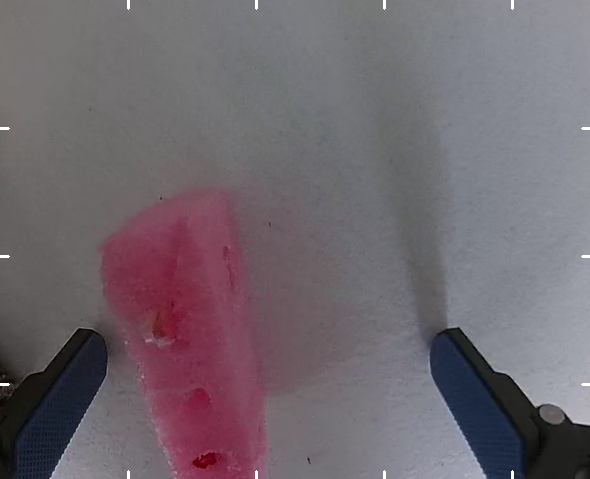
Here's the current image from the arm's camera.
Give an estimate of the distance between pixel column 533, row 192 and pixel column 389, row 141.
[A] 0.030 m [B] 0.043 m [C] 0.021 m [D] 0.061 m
D
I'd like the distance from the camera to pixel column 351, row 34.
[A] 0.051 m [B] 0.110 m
B
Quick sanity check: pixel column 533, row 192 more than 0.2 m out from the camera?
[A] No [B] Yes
A
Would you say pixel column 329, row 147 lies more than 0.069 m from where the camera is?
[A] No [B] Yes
B
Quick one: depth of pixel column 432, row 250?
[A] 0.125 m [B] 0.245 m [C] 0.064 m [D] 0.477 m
A
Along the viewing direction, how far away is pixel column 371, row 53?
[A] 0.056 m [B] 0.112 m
B
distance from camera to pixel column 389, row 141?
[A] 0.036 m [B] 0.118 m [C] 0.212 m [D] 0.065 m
B
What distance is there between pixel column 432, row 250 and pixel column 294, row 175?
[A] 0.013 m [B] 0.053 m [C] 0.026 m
B
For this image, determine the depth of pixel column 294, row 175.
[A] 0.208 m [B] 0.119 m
B
